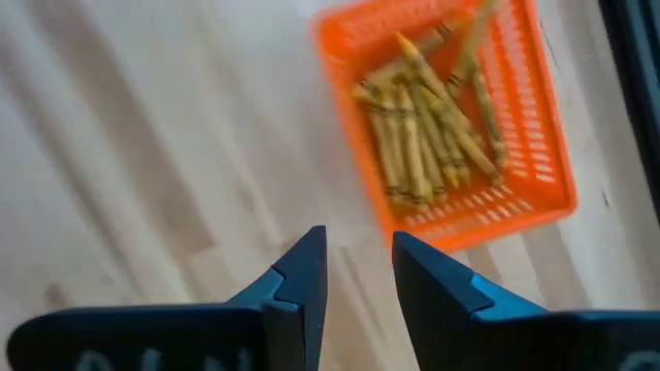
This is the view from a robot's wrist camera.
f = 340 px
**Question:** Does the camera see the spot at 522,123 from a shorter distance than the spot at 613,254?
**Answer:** yes

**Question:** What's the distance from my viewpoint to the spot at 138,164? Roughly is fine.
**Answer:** I'd say 10 in.

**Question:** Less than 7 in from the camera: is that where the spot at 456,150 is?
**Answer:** no

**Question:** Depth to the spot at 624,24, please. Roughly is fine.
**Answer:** That's 8 in.

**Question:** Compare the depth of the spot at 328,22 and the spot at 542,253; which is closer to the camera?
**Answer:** That's the spot at 328,22.

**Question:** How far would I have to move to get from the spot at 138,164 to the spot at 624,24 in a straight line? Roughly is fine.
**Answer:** Roughly 14 in in a straight line.

